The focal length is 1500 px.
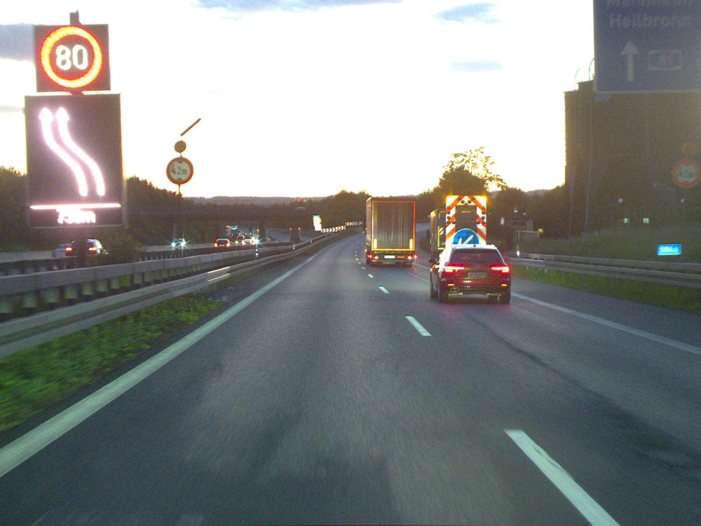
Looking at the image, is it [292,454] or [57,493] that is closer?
[57,493]

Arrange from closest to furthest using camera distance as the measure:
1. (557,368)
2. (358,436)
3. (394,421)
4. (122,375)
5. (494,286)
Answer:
(358,436)
(394,421)
(122,375)
(557,368)
(494,286)

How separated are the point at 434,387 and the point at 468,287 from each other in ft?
64.1

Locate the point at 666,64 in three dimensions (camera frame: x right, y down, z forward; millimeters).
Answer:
(8247, -5142, 39194)

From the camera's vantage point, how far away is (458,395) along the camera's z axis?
594 inches

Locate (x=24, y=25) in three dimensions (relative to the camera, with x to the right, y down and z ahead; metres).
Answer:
(-5.96, -4.32, 27.45)

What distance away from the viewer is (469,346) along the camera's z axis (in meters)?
21.7

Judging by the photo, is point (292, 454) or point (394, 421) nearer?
point (292, 454)

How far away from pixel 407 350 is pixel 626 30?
68.2 ft

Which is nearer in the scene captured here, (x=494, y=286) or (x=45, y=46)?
(x=45, y=46)

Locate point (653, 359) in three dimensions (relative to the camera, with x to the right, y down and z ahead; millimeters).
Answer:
(3978, 1255, 19729)

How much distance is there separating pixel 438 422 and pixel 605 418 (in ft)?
5.04

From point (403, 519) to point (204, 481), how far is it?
1854mm

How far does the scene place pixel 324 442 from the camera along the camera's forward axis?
37.9 ft

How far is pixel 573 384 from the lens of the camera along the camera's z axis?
16.2m

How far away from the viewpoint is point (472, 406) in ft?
46.2

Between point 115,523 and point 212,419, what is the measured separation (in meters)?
4.80

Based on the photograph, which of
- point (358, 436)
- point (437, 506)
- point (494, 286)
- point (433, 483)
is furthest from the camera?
point (494, 286)

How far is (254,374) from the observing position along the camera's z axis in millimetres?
17370

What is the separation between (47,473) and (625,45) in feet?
103

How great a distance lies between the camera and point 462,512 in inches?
338

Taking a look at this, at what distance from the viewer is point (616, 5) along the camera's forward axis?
39223 millimetres

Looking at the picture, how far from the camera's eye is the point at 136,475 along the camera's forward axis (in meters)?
9.87
